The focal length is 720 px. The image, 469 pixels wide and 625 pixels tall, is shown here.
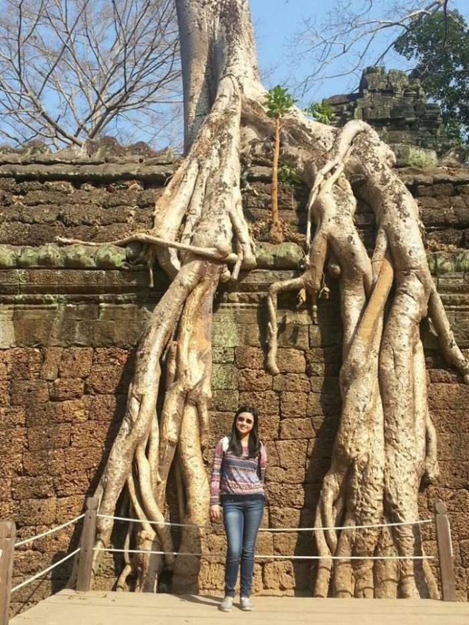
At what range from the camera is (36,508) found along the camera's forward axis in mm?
4820

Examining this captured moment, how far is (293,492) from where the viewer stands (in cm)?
479

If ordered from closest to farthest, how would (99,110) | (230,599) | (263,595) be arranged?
1. (230,599)
2. (263,595)
3. (99,110)

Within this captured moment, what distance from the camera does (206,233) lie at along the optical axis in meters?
5.10

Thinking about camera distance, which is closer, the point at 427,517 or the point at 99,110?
the point at 427,517

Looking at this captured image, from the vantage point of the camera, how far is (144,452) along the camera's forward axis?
4.59 m

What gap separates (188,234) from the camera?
5234 millimetres

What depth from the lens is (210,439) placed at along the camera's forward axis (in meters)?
4.87

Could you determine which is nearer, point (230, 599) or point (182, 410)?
point (230, 599)

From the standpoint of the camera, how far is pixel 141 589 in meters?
4.32

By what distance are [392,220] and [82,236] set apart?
2.33 m

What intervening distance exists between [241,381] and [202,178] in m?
1.64

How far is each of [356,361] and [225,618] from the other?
187cm

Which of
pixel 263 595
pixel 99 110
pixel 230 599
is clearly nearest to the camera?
pixel 230 599

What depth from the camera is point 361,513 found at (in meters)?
4.45

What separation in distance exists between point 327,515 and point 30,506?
1.98m

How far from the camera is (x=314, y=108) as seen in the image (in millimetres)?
6734

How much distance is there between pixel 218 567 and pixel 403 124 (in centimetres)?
747

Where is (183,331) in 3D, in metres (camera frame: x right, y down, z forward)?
(-0.34, 0.13, 4.86)

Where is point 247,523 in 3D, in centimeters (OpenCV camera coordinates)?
(7, 111, 378)

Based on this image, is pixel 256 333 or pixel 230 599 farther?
pixel 256 333

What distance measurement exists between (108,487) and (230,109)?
3.39 metres

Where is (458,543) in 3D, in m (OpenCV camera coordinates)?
(1.46, 1.50, 4.69)
